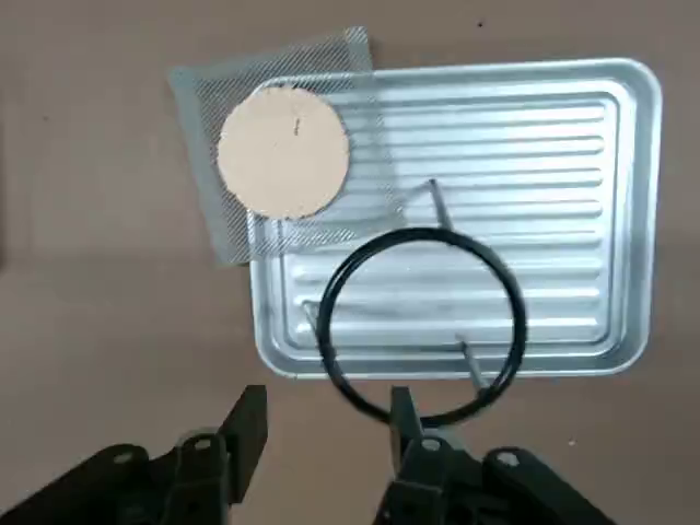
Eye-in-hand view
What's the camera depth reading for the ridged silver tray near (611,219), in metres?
About 0.273 meters.
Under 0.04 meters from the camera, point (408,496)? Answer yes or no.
No.
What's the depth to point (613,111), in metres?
About 0.264 meters.
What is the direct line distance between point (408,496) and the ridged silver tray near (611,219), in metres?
About 0.260 meters.
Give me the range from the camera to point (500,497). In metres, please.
About 0.094 meters.
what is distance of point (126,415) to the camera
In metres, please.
About 0.317 meters.
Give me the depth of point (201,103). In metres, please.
About 0.283 meters.
